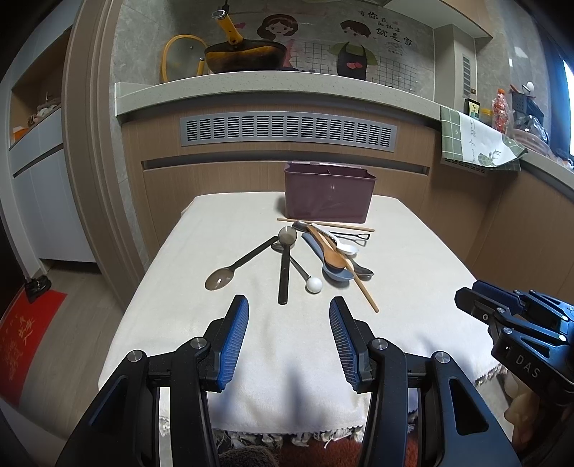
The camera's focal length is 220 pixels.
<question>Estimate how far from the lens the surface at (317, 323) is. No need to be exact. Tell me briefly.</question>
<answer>It's about 10 inches away.</answer>
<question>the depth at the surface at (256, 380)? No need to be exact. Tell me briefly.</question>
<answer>The surface at (256, 380) sits about 7 inches away.</answer>
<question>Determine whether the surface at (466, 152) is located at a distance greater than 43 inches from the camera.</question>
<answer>no</answer>
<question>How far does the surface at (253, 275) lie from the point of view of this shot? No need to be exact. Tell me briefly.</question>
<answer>Close to 13 inches.</answer>
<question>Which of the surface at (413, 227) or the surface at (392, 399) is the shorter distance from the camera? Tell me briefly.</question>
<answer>The surface at (392, 399), I think.</answer>
